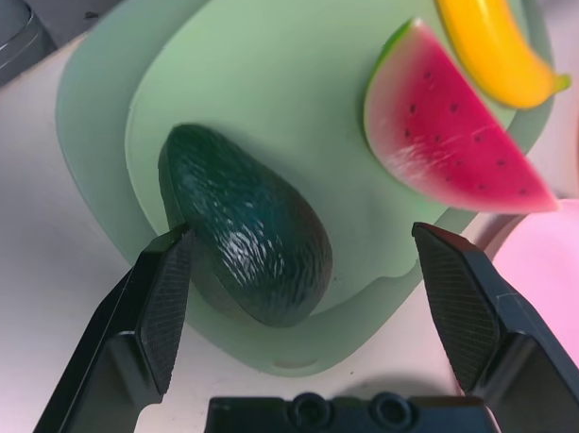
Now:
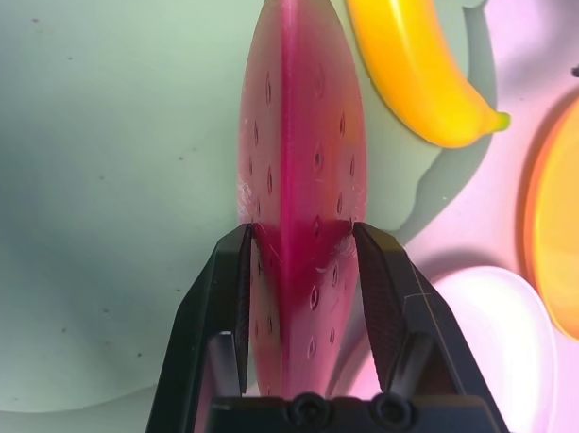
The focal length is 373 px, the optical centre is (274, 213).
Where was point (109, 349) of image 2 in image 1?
hidden
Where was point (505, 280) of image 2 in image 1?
[578, 210]
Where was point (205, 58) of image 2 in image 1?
[356, 61]
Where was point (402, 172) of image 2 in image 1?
hidden
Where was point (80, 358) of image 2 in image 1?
hidden
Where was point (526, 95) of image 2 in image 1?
[577, 60]
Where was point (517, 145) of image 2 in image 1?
[574, 102]
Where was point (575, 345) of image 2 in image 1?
out of view
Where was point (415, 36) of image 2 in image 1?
[496, 26]
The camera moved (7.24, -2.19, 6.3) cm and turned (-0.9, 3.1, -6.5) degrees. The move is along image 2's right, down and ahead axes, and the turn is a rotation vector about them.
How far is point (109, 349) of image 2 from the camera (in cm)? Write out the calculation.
Match in image 1: hidden, so can't triangulate
Depth ~ 14.3 cm
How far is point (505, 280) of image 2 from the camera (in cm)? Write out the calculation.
Match in image 1: (578, 210)
Lens distortion: small
Without the rotation = (578, 210) rotated by (0.9, -3.1, 6.5) degrees = (545, 236)
Parallax in y = 236 - 280 = -44 px
Pixels from centre = 236 - 213 = 23 px
Depth = (focal length * move down - pixels from centre * move ahead) / parallax = (373 * (-2.19) - 23 * 6.3) / (-44) = (-816.87 - 144.9) / (-44) = -961.77 / (-44) = 21.9 cm
